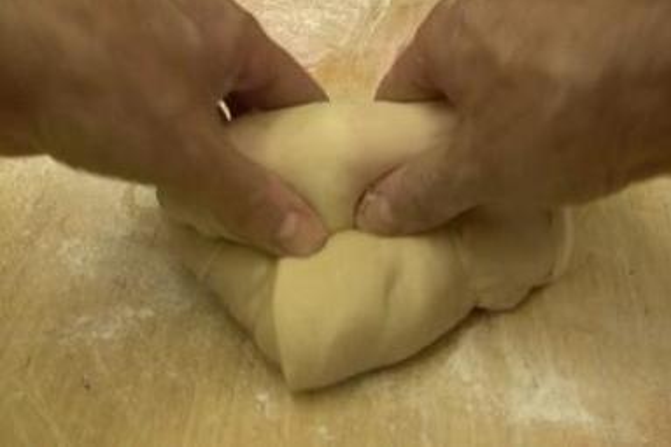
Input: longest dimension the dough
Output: I make the dough about 16.5 centimetres.
